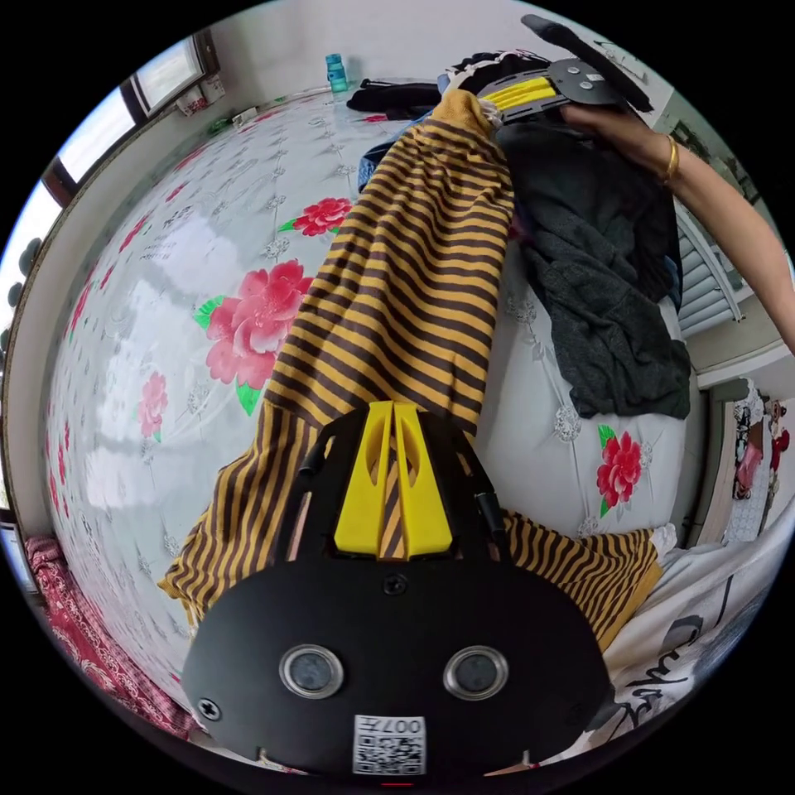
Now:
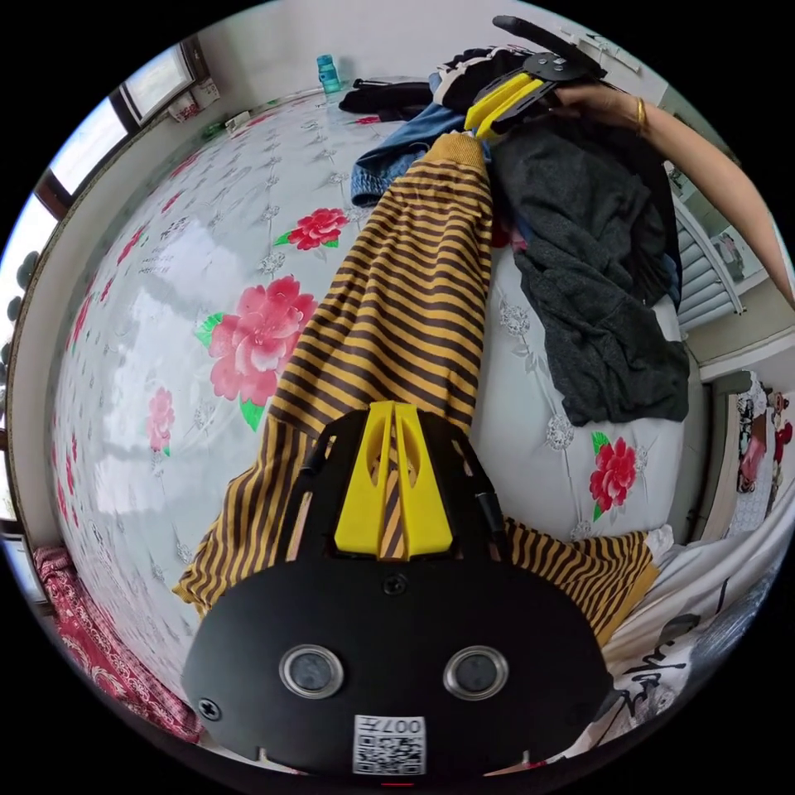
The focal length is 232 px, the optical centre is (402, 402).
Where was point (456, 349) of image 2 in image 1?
[464, 331]
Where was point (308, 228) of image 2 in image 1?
[314, 216]
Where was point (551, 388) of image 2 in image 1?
[558, 378]
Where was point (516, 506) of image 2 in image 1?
[524, 500]
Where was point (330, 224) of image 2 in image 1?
[336, 212]
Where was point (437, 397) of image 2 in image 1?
[442, 382]
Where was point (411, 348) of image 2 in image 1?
[416, 330]
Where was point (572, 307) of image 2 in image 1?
[579, 298]
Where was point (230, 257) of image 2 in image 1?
[234, 242]
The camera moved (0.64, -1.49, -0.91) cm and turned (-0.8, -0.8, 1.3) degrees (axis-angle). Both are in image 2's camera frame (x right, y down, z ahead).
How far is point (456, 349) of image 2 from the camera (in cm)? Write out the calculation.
In image 1: (464, 331)
Lens distortion: small
Corrected for the turn = (464, 331) rotated by (0.8, 0.8, -1.3) degrees = (466, 326)
Parallax in y = 326 - 349 = -23 px
Pixels from centre = 326 - 402 = -76 px
Depth = (focal length * move down - pixels from centre * move ahead) / parallax = (232 * (-1.49) - (-76) * (-0.91)) / (-23) = (-345.68 - 69.16) / (-23) = -414.84 / (-23) = 18.0 cm
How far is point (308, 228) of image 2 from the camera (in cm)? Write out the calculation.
In image 1: (314, 216)
Lens distortion: too large to triangulate
Depth by eye: about 23.0 cm
